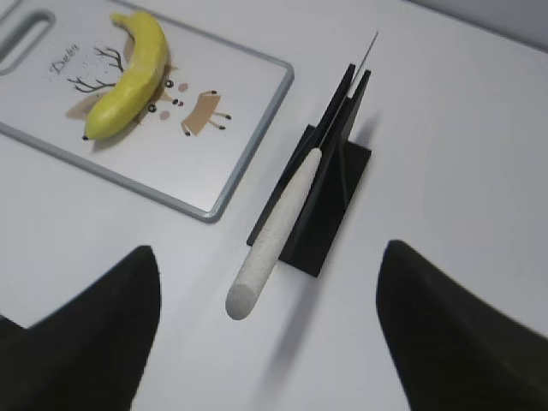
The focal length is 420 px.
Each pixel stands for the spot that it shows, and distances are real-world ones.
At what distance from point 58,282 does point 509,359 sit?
41.7 cm

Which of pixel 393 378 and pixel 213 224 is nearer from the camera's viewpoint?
pixel 393 378

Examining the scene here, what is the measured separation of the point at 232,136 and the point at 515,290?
1.066ft

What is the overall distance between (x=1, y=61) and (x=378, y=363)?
536mm

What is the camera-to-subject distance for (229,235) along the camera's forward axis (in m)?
0.426

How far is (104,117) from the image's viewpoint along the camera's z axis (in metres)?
0.438

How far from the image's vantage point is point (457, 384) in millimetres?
78

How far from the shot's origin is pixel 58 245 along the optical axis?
416mm

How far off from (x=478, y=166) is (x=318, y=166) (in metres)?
0.236

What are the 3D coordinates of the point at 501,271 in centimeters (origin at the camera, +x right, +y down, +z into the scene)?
(22.1, 8.0, 41.6)

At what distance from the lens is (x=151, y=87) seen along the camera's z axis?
47.0 centimetres

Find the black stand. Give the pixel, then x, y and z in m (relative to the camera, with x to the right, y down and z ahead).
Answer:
(330,197), at (0.056, 0.008, 0.429)

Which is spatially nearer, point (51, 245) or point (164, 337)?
point (164, 337)

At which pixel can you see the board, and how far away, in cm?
[249,154], 45.8 cm

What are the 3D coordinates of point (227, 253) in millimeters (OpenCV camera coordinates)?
(-48, 64, 417)

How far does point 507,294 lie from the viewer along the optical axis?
40.6cm

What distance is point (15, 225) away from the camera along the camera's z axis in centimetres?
42.4

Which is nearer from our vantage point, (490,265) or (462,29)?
(490,265)

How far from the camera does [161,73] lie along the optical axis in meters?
0.483
